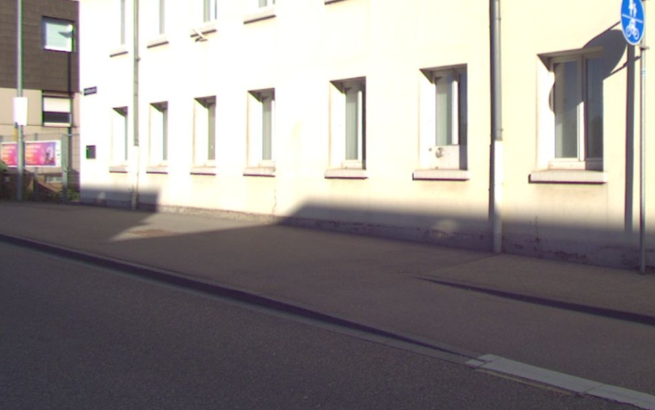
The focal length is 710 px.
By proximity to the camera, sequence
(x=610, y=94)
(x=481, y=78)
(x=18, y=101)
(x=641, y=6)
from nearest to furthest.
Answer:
1. (x=641, y=6)
2. (x=610, y=94)
3. (x=481, y=78)
4. (x=18, y=101)

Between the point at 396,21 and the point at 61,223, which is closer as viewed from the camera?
the point at 396,21

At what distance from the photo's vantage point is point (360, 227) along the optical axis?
473 inches

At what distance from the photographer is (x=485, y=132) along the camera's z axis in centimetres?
985

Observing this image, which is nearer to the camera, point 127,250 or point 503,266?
point 503,266

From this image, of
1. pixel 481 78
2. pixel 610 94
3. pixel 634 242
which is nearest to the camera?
pixel 634 242

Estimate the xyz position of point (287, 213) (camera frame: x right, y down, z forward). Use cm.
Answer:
(-72, 15, 1363)

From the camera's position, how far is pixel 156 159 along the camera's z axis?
18309mm

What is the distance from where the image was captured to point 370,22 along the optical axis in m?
11.6

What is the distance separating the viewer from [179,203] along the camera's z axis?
55.5 feet

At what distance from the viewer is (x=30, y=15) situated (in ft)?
93.3

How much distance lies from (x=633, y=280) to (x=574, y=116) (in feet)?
8.06

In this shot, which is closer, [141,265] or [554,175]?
[554,175]

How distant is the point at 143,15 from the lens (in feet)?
59.6

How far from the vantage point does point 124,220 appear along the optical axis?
1698 centimetres

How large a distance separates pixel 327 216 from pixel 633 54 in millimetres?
6222

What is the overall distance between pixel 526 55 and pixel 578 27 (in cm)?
84

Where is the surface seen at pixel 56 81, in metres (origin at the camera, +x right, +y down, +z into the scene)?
(-10.50, -4.73, 29.32)

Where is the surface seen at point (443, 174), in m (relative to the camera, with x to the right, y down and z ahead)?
(1.73, -0.44, 10.44)

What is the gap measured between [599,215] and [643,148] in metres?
0.98

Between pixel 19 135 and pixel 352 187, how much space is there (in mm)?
15593

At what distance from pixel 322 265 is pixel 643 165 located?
4152 millimetres

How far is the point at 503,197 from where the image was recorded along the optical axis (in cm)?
963
